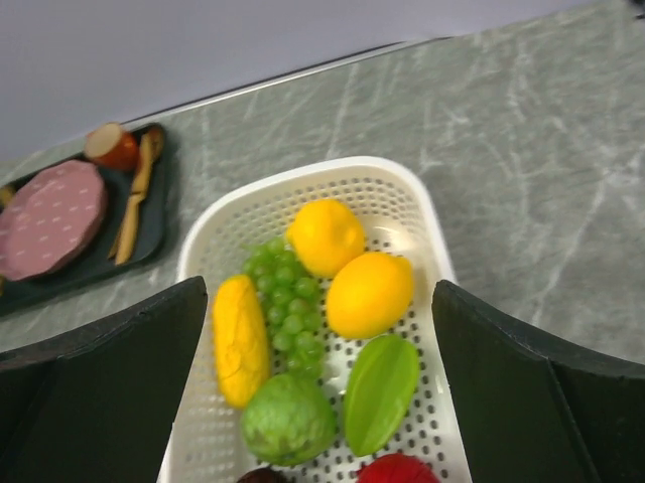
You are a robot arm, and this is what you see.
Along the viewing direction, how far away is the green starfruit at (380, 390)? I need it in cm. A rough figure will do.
31
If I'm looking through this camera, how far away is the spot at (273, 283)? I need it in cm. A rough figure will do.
39
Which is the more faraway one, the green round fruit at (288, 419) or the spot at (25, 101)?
spot at (25, 101)
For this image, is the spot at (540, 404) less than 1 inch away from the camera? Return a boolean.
False
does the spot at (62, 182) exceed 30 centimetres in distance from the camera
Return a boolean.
True
